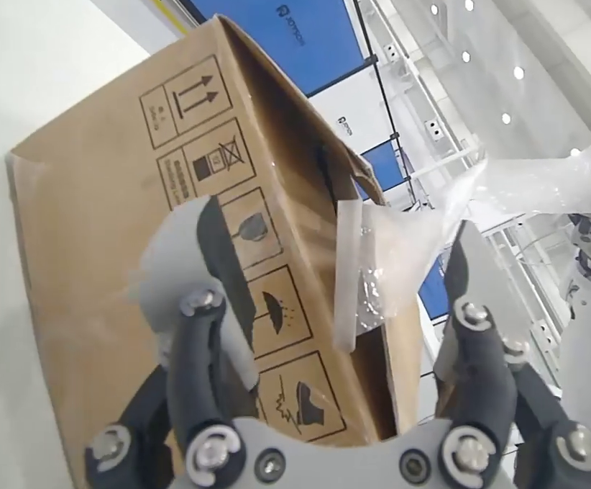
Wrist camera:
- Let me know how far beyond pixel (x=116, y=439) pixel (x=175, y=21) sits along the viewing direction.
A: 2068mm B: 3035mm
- A: 2068mm
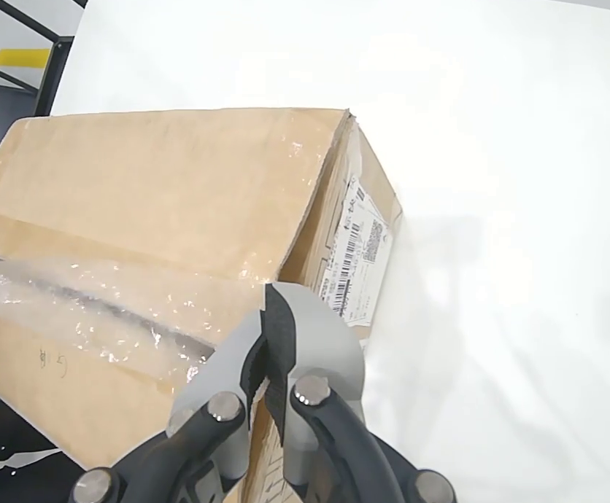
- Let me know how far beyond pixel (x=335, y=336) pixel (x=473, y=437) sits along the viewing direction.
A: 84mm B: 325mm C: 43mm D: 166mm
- D: 166mm
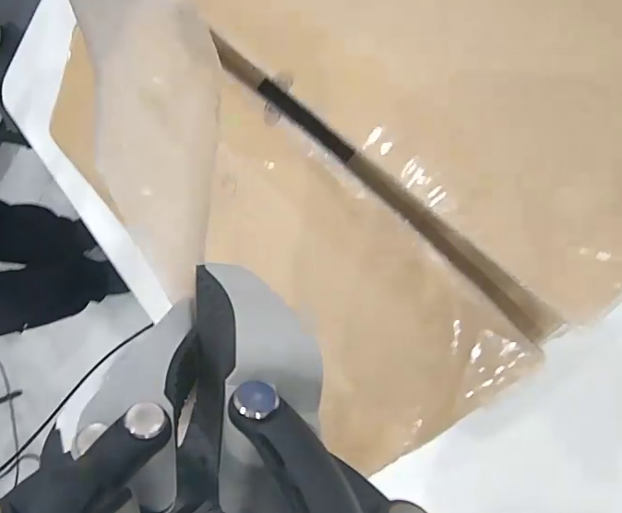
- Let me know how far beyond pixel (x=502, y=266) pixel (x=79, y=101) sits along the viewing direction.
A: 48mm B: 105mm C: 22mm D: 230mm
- B: 105mm
